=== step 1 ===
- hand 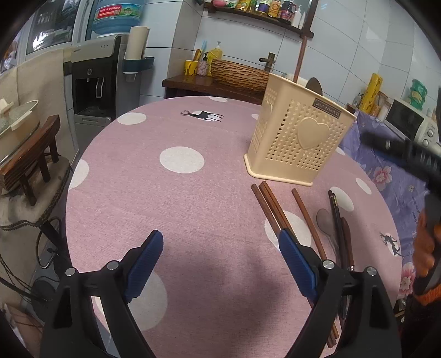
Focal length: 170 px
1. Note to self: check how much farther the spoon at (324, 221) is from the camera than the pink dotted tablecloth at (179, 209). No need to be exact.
4 cm
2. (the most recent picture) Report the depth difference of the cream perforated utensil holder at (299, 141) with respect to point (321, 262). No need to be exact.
15 cm
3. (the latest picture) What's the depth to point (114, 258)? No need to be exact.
13 cm
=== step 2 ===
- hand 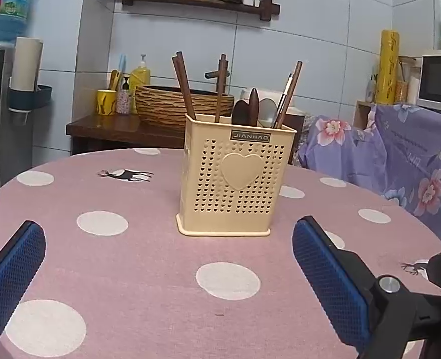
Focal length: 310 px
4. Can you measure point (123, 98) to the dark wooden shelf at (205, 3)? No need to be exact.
57 cm
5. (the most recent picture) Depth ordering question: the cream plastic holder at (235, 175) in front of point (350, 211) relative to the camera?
yes
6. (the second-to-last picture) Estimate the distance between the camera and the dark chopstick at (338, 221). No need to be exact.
22 cm
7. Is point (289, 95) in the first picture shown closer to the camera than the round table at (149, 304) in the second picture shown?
yes
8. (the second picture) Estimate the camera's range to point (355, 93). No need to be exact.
147 cm
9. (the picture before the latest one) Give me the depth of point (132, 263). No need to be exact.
7 cm
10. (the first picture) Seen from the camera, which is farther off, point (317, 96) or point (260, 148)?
point (260, 148)
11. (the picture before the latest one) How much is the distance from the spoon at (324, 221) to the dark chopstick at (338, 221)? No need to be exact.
3 cm
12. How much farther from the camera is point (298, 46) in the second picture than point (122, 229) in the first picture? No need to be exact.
122 cm
